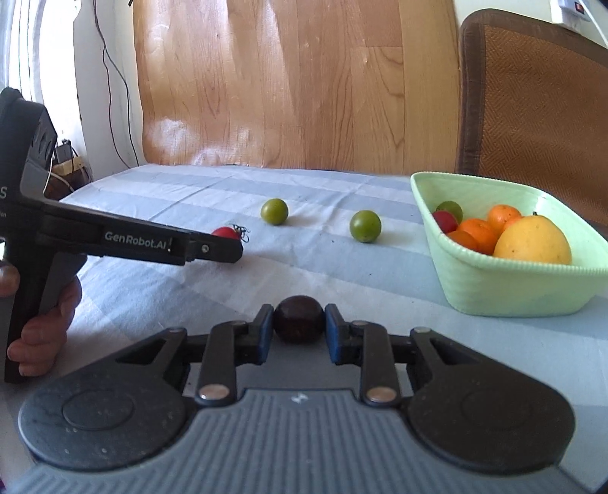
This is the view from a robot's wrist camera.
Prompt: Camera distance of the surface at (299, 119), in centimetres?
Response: Approx. 48.0 cm

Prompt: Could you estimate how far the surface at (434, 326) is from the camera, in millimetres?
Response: Approx. 157 mm

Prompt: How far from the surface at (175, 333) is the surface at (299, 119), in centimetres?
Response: Approx. 47.4 cm

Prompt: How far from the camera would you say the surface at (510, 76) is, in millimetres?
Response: Approx. 266 mm

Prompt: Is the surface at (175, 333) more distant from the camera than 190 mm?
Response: No

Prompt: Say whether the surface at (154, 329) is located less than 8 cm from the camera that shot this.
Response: No

